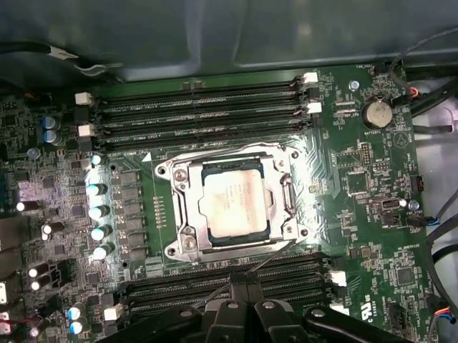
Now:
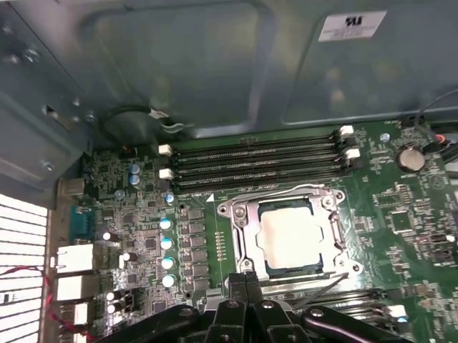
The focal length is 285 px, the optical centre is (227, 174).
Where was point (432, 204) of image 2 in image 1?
[391, 165]
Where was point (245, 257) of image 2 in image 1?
[187, 224]
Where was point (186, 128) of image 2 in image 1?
[111, 69]
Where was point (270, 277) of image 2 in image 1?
[213, 245]
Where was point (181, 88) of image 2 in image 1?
[85, 21]
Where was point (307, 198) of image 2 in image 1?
[258, 158]
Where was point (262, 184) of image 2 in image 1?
[208, 140]
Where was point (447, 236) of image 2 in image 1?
[400, 201]
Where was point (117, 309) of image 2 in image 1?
[43, 284]
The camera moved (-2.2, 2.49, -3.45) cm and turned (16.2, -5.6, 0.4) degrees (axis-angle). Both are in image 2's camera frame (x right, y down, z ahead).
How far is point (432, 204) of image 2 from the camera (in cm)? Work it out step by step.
Match in image 1: (391, 165)
Lens distortion: small
Corrected for the turn = (391, 165) rotated by (-16.2, 5.6, -0.4) degrees = (437, 248)
Parallax in y = 248 - 204 = 44 px
Pixels from centre = 248 - 174 = 74 px
Depth = (focal length × move down - pixels from centre × move ahead) / parallax = (285 × 2.49 - 74 × (-3.45)) / 44 = (709.65 - (-255.3)) / 44 = 964.95 / 44 = 21.9 cm
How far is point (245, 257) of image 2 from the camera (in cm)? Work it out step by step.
Match in image 1: (187, 224)
Lens distortion: small
Corrected for the turn = (187, 224) rotated by (-16.2, 5.6, -0.4) degrees = (213, 313)
Parallax in y = 313 - 257 = 56 px
Pixels from centre = 313 - 174 = 139 px
Depth = (focal length × move down - pixels from centre × move ahead) / parallax = (285 × 2.49 - 139 × (-3.45)) / 56 = (709.65 - (-479.55)) / 56 = 1189.2 / 56 = 21.2 cm
